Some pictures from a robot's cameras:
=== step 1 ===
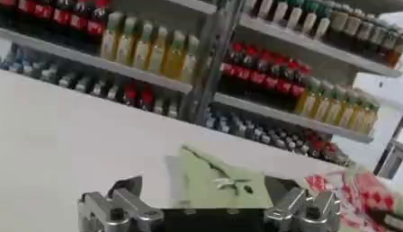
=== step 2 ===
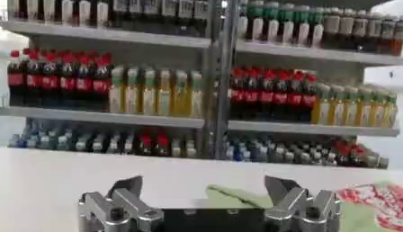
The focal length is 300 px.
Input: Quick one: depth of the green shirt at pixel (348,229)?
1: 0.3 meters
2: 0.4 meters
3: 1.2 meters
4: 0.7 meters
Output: 2
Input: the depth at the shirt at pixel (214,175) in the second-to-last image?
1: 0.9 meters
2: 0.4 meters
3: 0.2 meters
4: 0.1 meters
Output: 2
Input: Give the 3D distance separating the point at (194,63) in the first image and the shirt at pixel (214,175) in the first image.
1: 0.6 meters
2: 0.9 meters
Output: 2
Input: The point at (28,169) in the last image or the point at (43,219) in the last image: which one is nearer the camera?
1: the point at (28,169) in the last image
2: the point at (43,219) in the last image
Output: 2
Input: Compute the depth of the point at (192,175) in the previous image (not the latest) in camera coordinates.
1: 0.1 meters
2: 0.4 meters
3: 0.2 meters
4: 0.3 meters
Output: 2
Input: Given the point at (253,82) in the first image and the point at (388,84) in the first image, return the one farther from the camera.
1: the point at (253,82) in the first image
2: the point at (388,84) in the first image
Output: 2
